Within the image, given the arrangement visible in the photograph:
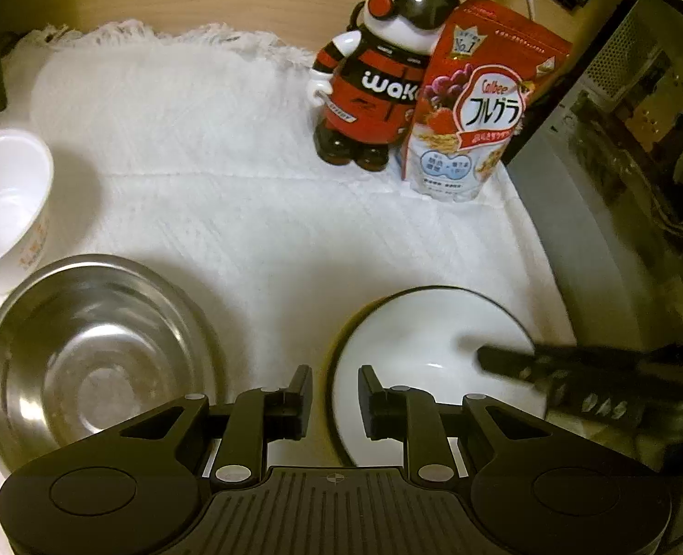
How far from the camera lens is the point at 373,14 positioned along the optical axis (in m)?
0.231

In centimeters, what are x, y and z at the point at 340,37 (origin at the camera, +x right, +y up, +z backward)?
(0.0, 22.4, -26.4)

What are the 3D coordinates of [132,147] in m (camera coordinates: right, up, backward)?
(-0.213, 0.136, -0.289)

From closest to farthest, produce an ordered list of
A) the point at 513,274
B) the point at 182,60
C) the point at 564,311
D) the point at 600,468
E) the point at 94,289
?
the point at 600,468 → the point at 94,289 → the point at 182,60 → the point at 564,311 → the point at 513,274

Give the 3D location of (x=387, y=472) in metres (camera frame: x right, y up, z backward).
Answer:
(0.009, -0.038, -0.060)

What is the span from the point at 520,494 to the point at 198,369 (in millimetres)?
177

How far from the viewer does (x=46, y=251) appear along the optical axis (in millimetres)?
223

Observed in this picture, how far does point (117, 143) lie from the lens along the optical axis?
0.282m

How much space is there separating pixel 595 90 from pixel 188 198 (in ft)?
1.684

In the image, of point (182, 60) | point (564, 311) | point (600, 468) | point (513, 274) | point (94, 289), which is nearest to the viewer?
point (600, 468)

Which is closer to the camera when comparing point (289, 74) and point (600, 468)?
point (600, 468)

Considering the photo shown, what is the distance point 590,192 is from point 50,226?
0.590 metres

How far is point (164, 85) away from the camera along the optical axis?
0.291 metres

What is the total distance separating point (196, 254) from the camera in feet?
0.906

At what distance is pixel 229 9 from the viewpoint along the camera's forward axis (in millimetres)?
286

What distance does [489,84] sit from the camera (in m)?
0.300

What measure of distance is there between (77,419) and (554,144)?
586mm

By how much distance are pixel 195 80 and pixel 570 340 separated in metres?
0.501

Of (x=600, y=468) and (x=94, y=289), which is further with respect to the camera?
(x=94, y=289)

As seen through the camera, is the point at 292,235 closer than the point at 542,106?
Yes

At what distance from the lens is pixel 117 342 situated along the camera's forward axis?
211mm

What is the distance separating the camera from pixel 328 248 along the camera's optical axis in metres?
0.321

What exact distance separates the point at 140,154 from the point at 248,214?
13.6 cm
